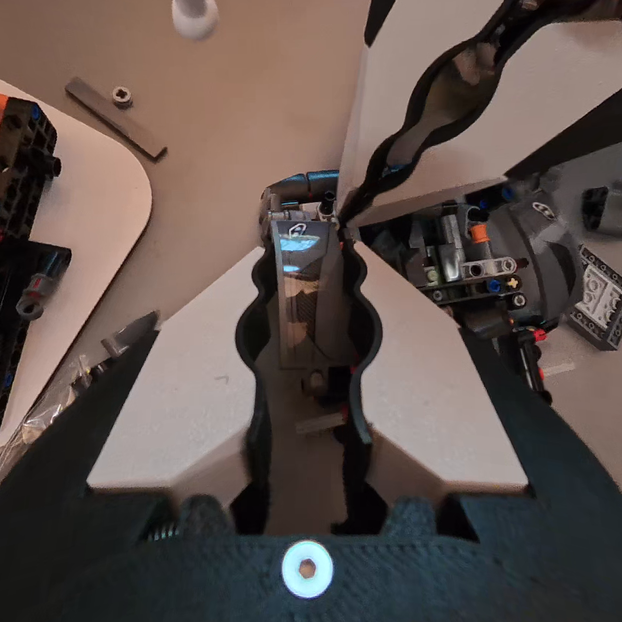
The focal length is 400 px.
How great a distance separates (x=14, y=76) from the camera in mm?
167

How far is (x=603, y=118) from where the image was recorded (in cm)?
10.0

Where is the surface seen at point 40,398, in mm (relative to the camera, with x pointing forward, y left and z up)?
(155, 103, -32)

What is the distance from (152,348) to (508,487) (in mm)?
73

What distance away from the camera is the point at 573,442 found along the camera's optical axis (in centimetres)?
7.0

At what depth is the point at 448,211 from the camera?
16.6 cm

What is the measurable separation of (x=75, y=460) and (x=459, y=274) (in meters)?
0.14

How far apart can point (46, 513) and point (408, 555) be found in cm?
5.1

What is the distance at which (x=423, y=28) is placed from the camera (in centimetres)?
10.7

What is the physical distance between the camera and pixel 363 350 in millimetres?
106

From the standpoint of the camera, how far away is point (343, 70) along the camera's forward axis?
7.93 inches

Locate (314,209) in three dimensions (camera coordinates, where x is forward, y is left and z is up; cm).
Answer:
(17.2, -0.2, 4.5)

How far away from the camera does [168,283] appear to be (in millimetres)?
171

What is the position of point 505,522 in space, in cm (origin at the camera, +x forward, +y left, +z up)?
(5.9, -2.8, -3.0)

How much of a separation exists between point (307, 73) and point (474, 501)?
0.666 ft

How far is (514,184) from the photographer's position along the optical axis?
17.2 cm
